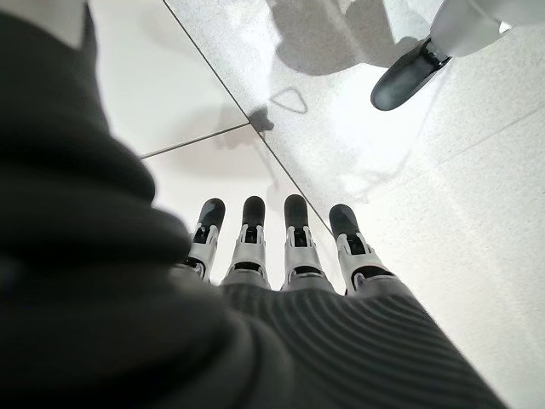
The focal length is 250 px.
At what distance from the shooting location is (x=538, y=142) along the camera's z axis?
0.46 m

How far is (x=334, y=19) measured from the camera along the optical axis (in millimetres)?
484

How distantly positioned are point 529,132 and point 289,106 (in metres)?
0.46

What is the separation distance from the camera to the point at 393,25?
465 millimetres

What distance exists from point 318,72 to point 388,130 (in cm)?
18.7

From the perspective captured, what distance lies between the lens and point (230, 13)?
0.53 metres

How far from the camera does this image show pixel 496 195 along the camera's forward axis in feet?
1.68

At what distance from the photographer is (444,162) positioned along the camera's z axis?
515 millimetres

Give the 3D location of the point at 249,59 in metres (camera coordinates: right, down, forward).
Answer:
(-0.002, -0.317, 0.543)

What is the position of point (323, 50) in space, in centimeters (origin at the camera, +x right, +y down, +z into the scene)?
(14.5, -31.2, 50.5)

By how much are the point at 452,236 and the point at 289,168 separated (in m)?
0.39

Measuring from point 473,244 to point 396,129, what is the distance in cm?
30.7

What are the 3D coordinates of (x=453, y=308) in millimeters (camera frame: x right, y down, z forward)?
(487, 245, 602)

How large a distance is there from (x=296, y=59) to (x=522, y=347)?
2.831 ft

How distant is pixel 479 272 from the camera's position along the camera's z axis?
0.56 metres

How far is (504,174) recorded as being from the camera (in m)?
0.50

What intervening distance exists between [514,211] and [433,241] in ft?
0.53

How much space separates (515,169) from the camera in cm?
48.9
